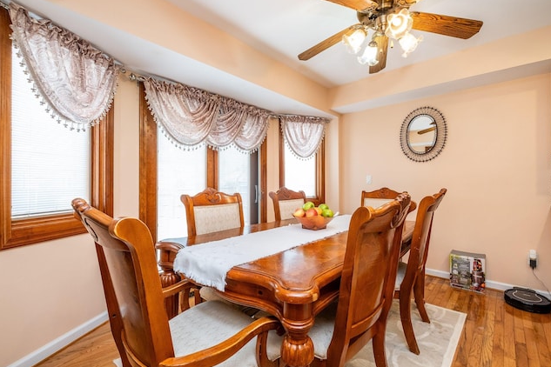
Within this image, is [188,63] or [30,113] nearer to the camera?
[30,113]

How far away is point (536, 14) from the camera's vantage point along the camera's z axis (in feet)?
6.52

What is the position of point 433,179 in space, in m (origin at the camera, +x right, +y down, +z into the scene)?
(1.93, -0.05, 3.09)

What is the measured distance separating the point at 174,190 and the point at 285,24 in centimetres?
182

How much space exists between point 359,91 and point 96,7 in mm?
2800

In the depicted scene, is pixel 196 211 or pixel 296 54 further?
pixel 296 54

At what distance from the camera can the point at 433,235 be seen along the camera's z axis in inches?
122

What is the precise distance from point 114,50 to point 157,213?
139cm

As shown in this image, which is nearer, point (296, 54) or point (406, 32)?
point (406, 32)

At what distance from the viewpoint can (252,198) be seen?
3.30 m

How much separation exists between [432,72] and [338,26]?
1.30 meters

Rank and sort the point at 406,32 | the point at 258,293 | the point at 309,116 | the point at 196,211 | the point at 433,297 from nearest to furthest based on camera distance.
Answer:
1. the point at 258,293
2. the point at 406,32
3. the point at 196,211
4. the point at 433,297
5. the point at 309,116

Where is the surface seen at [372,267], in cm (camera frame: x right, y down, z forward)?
(40, 35, 104)

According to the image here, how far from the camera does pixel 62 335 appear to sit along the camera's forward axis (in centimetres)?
174

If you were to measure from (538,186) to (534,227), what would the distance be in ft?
1.34

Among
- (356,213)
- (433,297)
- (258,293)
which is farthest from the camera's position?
(433,297)

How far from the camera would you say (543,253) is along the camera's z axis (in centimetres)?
249

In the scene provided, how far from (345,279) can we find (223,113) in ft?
7.75

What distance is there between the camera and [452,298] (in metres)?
2.48

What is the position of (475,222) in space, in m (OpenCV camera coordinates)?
(2.23, 0.43, 2.83)

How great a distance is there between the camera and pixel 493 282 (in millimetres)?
2708

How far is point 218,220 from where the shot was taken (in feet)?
6.71

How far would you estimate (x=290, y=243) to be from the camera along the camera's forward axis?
1535 mm
